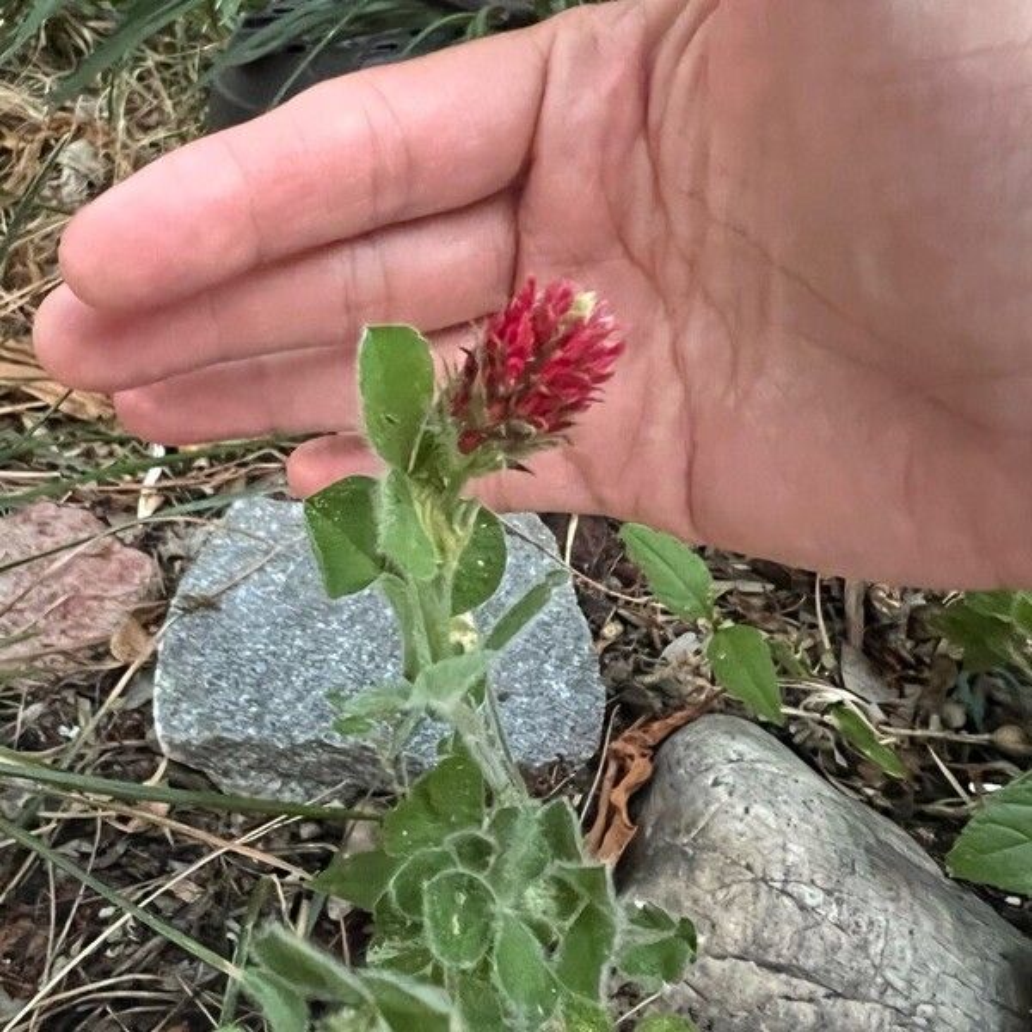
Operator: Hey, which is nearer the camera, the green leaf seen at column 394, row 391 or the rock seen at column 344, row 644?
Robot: the green leaf
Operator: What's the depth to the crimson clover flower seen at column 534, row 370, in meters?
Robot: about 0.335 meters
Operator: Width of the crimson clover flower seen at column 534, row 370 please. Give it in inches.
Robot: about 0.7 inches
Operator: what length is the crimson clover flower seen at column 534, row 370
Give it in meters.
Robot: about 0.029 meters
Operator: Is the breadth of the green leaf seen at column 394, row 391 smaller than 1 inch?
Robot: yes
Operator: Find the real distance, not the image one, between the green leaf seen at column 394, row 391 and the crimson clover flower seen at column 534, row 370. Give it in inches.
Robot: about 0.8 inches
